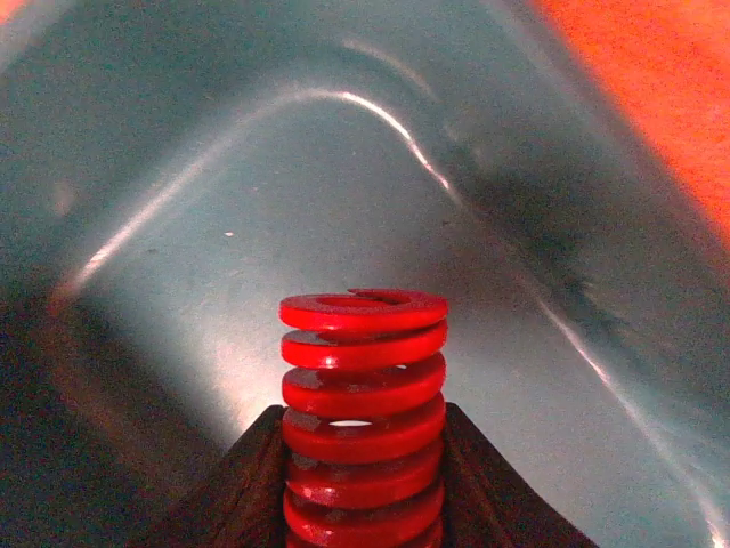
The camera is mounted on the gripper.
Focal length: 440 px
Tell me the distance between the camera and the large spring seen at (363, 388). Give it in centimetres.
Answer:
about 7.4 cm
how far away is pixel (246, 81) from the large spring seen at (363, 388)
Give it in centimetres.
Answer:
about 8.9 cm
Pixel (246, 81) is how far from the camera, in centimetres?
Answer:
about 11.9 cm
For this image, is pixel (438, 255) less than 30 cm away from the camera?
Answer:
yes
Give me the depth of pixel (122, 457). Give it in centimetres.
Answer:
about 13.8 cm
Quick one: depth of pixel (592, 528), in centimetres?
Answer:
about 13.9 cm
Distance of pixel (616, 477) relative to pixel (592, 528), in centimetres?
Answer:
about 1.8 cm
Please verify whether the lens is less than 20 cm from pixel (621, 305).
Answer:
yes
